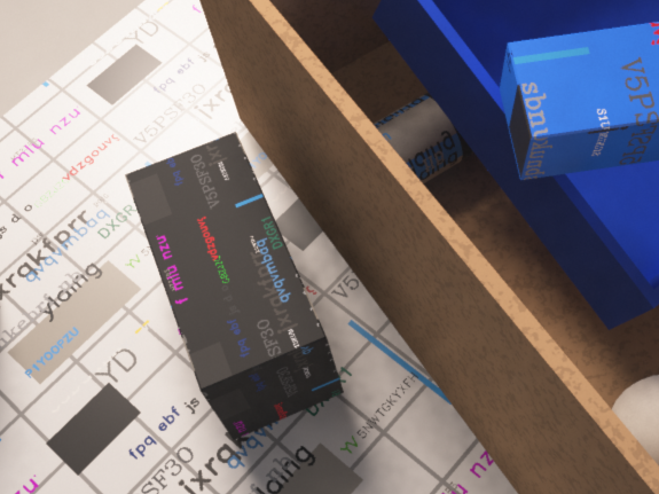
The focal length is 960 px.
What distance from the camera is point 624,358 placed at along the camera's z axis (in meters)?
0.48

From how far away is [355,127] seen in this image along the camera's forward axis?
1.201 ft

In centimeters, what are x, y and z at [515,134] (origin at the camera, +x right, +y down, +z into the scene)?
(8.1, -4.9, 41.2)

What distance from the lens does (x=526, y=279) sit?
20.08 inches

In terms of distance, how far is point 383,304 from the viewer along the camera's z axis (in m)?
0.50

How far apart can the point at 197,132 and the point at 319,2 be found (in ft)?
0.37

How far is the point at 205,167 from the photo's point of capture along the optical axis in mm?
488

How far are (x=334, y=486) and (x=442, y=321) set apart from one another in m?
0.12

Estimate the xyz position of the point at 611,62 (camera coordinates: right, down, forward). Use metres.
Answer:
(0.117, -0.077, 0.393)

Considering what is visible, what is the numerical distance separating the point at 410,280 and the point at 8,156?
0.30m

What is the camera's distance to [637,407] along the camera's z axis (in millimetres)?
418

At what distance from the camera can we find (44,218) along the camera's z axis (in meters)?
0.57

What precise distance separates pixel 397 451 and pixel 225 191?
0.15 metres

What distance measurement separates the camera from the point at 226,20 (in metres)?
0.47

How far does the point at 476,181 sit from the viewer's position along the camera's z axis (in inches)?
21.42

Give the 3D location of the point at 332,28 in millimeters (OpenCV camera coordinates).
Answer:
(2, -129, 565)
